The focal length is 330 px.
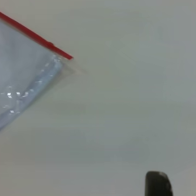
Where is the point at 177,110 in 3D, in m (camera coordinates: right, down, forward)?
(0.133, 0.021, 0.547)

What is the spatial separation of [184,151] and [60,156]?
19.1 cm

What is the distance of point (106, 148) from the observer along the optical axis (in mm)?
510

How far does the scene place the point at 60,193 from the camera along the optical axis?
472 millimetres

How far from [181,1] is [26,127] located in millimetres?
412

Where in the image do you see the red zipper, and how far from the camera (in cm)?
(18, 25), 64.8 cm

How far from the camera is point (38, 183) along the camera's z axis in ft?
1.576

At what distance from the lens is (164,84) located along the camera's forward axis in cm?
57.6

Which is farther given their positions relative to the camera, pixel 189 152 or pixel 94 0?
pixel 94 0

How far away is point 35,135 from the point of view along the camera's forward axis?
0.523 meters

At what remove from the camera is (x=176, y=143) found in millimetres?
514

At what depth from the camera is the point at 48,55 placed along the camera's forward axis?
60.9 cm

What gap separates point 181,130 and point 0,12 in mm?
419

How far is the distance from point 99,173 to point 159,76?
21.0 cm

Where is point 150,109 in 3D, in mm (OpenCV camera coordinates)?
(87, 19, 548)

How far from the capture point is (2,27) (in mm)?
648
